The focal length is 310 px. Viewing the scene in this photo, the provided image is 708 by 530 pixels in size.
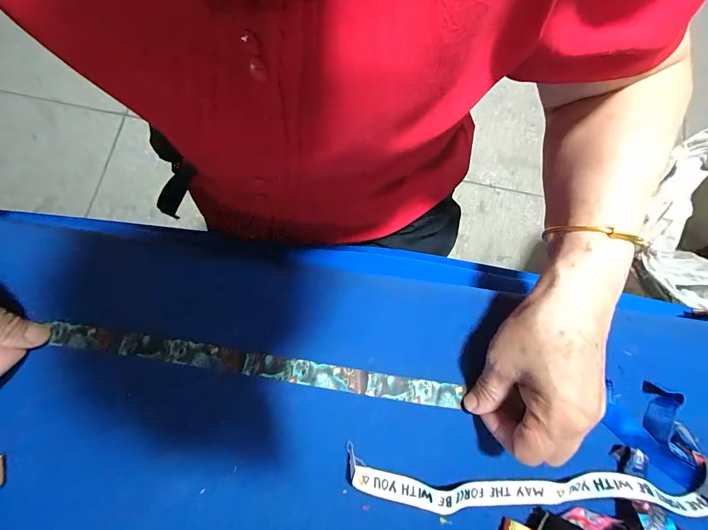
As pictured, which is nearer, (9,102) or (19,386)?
(19,386)

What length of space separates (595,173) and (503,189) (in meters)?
0.985

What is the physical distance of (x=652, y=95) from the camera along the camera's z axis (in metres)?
0.248

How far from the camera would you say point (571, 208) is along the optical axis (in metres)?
0.245

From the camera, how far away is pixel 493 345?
0.237m

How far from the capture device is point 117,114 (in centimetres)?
110.1

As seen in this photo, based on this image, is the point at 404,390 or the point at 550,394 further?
the point at 404,390

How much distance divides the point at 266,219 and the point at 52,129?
1.419m

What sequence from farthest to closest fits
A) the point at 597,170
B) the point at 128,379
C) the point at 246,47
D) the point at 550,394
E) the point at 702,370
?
the point at 702,370 > the point at 128,379 > the point at 597,170 > the point at 550,394 > the point at 246,47

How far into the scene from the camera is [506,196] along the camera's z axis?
1122mm

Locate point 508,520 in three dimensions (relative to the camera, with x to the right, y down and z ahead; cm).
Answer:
(12.4, 20.5, 24.9)

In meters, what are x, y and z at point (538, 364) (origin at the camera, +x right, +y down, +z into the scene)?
(0.122, 0.066, 0.206)

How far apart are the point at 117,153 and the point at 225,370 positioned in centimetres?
120.3

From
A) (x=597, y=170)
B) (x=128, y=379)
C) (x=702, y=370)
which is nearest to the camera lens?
(x=597, y=170)

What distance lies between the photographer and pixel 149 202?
1090mm

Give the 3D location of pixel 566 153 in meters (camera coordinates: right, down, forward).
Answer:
(0.188, -0.099, 0.275)

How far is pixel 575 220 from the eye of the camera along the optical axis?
0.770 feet

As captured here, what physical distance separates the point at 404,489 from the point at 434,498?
24 mm

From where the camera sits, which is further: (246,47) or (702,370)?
(702,370)

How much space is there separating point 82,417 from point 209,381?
0.111 m

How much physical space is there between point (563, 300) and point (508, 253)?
95.7cm

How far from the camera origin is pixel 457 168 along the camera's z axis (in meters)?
0.383

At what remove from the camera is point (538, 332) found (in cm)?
20.8
